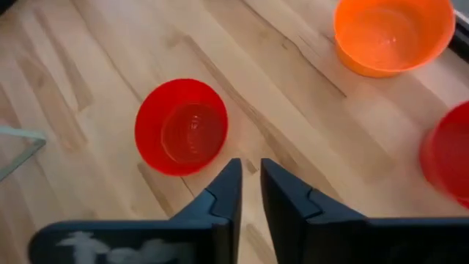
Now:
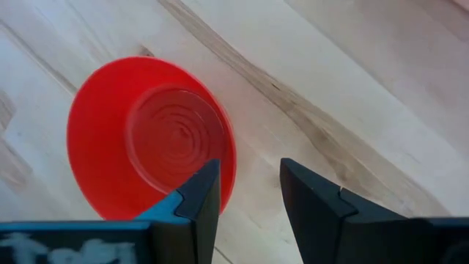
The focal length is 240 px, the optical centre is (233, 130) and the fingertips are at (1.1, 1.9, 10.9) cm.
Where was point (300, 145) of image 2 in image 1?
[260, 142]
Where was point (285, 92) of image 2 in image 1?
[257, 114]
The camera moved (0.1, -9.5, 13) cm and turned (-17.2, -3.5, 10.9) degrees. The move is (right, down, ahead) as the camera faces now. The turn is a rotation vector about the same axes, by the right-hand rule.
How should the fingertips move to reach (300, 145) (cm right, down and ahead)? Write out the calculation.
In image 1: (260, 142)
Lens distortion: small
Corrected for the turn = (260, 142) rotated by (17.2, 3.5, -10.9) degrees = (271, 62)
Disparity in y = 62 - 145 = -83 px
Pixels from centre = 62 - 130 = -68 px
Depth = (focal length * move down - pixels from centre * move ahead) / disparity = (240 * (-9.5) - (-68) * 13) / (-83) = (-2280 - (-884)) / (-83) = -1396 / (-83) = 16.8 cm
Right of the camera = (x - centre x) * depth / focal length = (300 - 233) * 16.8 / 240 = 4.7 cm
Down from the camera = (y - centre y) * depth / focal length = (145 - 130) * 16.8 / 240 = 1.1 cm
From the fingertips = (right, down, depth) - fingertips = (4.7, 1.1, 16.8) - (1.1, 1.9, 10.9) = (3.6, -0.8, 5.9) cm
Between the fingers? no
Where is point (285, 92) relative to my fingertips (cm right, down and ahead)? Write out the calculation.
In image 1: (257, 114)
Lens distortion: small
Corrected for the turn = (257, 114) rotated by (17.2, 3.5, -10.9) degrees = (263, 32)
Disparity in y = 32 - 92 = -60 px
Pixels from centre = 32 - 130 = -98 px
Depth = (focal length * move down - pixels from centre * move ahead) / disparity = (240 * (-9.5) - (-98) * 13) / (-60) = (-2280 - (-1274)) / (-60) = -1006 / (-60) = 16.8 cm
Right of the camera = (x - centre x) * depth / focal length = (285 - 233) * 16.8 / 240 = 3.6 cm
Down from the camera = (y - centre y) * depth / focal length = (92 - 130) * 16.8 / 240 = -2.7 cm
From the fingertips = (right, down, depth) - fingertips = (3.6, -2.7, 16.8) - (1.1, 1.9, 10.9) = (2.5, -4.6, 5.9) cm
Between the fingers? no
